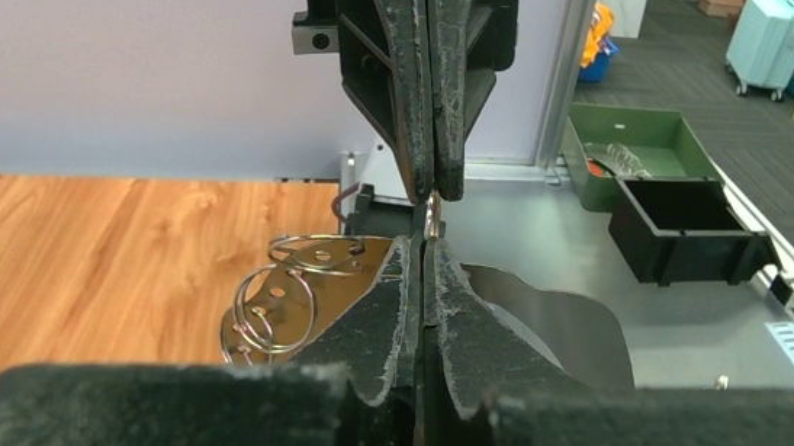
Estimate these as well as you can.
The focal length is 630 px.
For a person standing where the camera is and facing the same way, which hand, left or right, is nearer to the black bin near (682, 238)?
Right.
If one sentence says the black bin near (682, 238) is not left of centre and another says the black bin near (682, 238) is not right of centre, which sentence is wrong, the second or the first?
The second.
